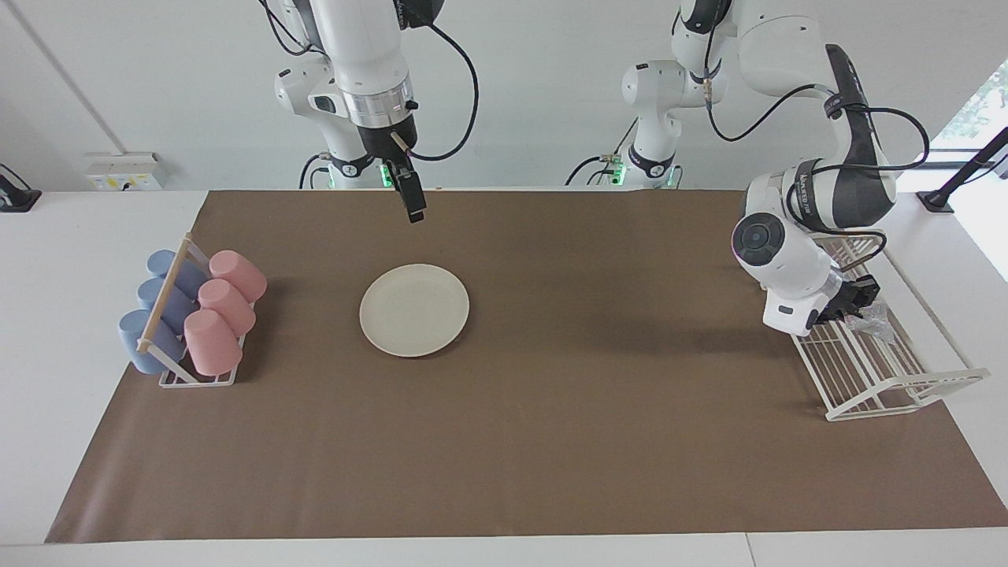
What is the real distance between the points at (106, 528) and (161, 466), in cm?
10.8
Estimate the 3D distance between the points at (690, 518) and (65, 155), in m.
2.380
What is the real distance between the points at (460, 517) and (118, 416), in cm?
65.4
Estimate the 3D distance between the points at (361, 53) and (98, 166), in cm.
194.3
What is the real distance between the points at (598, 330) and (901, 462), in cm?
58.2
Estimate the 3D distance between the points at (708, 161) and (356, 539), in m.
1.886
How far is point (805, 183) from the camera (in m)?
0.641
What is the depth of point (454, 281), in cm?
105.6
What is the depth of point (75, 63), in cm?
155.4
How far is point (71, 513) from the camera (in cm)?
79.0
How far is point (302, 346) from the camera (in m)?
0.977
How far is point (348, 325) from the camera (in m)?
1.009
